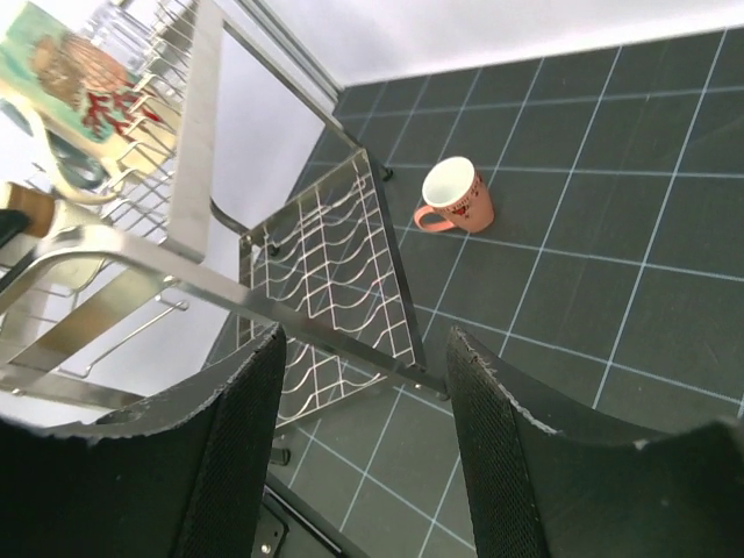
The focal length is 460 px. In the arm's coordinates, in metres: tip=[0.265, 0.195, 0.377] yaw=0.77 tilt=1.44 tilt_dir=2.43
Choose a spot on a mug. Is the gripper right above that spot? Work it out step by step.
Mug: pixel (71, 92)
Spot straight below the gripper: (609, 469)
Error right in the picture ≈ -0.253 m
Error up in the picture ≈ 0.254 m
Picture right, in the arm's axes = (cos(yaw), sin(yaw)) = (cos(0.77), sin(0.77)) = (0.718, 0.696)
Picture up, in the arm's axes = (-sin(yaw), cos(yaw)) = (-0.696, 0.718)
Move = error right × picture right + error up × picture up = -0.253 × (0.718, 0.696) + 0.254 × (-0.696, 0.718) = (-0.358, 0.006) m
New position = tip + move = (0.265, 0.195) + (-0.358, 0.006) = (-0.093, 0.201) m
Length of the move = √((-0.358)² + 0.006²) = 0.358 m
Lined up (within 0.02 m)? 0.358 ≥ 0.02, so no
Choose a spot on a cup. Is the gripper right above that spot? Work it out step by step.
Cup: pixel (453, 192)
Spot straight below the gripper: (609, 469)
Error right in the picture ≈ -0.079 m
Error up in the picture ≈ 0.301 m
Picture right, in the arm's axes = (cos(yaw), sin(yaw)) = (cos(0.77), sin(0.77)) = (0.718, 0.696)
Picture up, in the arm's axes = (-sin(yaw), cos(yaw)) = (-0.696, 0.718)
Move = error right × picture right + error up × picture up = -0.079 × (0.718, 0.696) + 0.301 × (-0.696, 0.718) = (-0.266, 0.161) m
New position = tip + move = (0.265, 0.195) + (-0.266, 0.161) = (-0.001, 0.356) m
Length of the move = √((-0.266)² + 0.161²) = 0.311 m
Lined up (within 0.02 m)? 0.311 ≥ 0.02, so no
